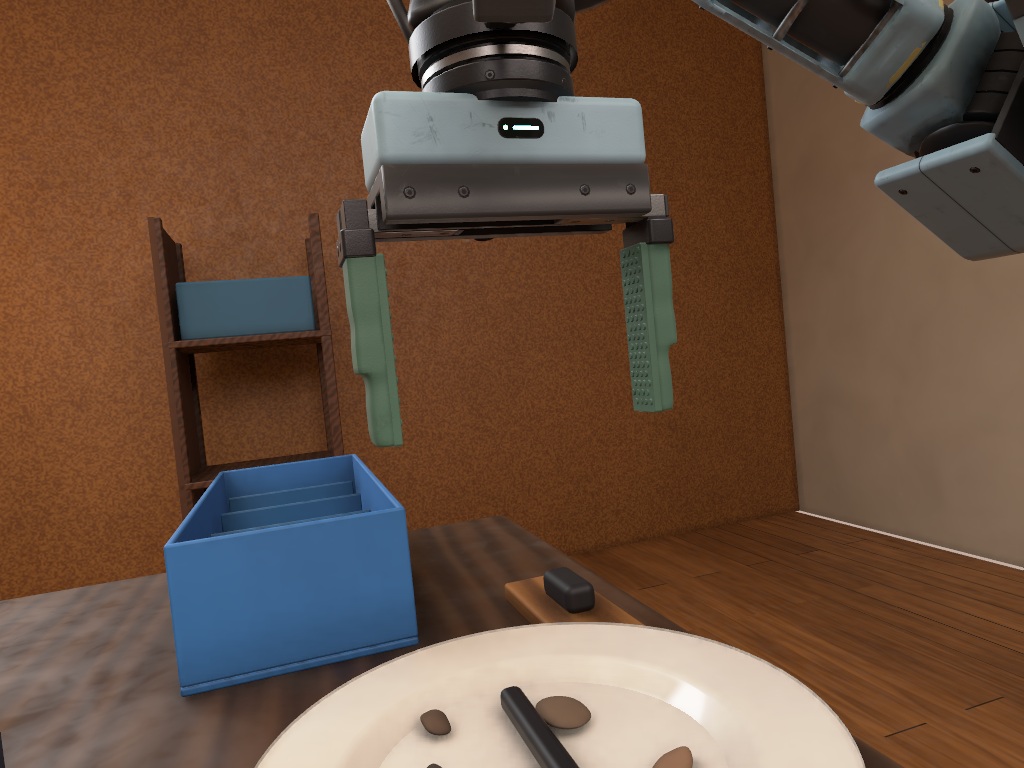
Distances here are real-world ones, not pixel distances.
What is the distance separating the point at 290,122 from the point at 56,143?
2.887ft

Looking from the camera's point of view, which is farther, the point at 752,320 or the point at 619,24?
the point at 752,320

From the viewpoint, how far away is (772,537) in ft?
10.821

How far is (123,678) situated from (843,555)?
304.5cm

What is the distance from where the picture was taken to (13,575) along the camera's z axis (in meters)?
2.608

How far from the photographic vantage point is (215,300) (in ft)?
7.661

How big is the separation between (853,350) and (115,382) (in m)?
3.259

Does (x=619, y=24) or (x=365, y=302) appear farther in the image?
(x=619, y=24)

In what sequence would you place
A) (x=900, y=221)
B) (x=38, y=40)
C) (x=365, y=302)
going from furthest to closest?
(x=900, y=221) → (x=38, y=40) → (x=365, y=302)

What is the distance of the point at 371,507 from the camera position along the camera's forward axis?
0.643 meters

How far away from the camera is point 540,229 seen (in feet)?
1.012

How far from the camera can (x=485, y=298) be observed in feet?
10.441

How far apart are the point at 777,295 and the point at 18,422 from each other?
139.47 inches

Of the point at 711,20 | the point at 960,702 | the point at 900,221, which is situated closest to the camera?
the point at 960,702

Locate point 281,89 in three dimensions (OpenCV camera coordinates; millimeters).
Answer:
(-977, -1248, 2899)

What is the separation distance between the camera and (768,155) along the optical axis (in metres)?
3.667

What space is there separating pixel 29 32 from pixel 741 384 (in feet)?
11.455

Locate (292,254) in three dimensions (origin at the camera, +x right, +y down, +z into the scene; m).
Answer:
(-0.936, -0.552, 2.916)

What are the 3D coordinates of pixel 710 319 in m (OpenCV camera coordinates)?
(1.033, -0.336, 3.560)

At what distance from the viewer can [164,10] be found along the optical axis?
108.63 inches

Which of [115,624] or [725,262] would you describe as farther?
[725,262]

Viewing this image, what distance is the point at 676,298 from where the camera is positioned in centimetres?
349.7

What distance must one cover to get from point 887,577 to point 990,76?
2561 mm
